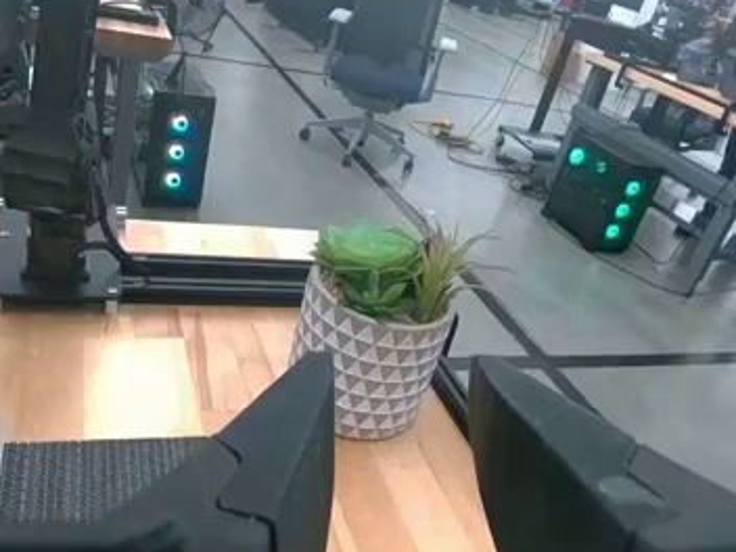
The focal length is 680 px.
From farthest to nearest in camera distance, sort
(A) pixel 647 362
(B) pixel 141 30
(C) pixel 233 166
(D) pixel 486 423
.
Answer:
(C) pixel 233 166 > (A) pixel 647 362 > (B) pixel 141 30 > (D) pixel 486 423

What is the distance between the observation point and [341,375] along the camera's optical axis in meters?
0.556

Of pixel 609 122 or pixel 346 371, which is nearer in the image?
pixel 346 371

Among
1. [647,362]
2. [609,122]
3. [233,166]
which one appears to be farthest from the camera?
[609,122]

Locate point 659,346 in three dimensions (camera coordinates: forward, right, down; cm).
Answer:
(279.5, 118.0, 28.5)

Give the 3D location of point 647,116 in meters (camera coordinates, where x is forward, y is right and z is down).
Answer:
(3.673, 1.484, -0.855)

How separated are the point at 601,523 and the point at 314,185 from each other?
3246mm

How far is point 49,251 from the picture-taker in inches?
24.66

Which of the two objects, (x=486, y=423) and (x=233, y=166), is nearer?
(x=486, y=423)

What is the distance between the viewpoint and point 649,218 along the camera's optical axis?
372.2cm

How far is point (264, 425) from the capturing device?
3.02 inches

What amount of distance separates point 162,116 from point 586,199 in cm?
222.6

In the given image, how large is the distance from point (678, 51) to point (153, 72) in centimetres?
251.4

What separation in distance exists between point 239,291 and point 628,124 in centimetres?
335.8

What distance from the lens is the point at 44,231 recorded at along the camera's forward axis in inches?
24.33

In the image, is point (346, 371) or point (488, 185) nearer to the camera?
point (346, 371)

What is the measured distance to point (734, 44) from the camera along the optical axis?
319.0 centimetres

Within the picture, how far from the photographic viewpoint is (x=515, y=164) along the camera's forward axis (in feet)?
14.192

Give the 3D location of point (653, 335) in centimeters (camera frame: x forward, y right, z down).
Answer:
(286.2, 118.2, 24.8)

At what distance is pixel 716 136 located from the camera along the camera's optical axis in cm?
352.8

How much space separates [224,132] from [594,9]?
207.1 centimetres

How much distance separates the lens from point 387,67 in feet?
11.551

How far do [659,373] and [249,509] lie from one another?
2.795m
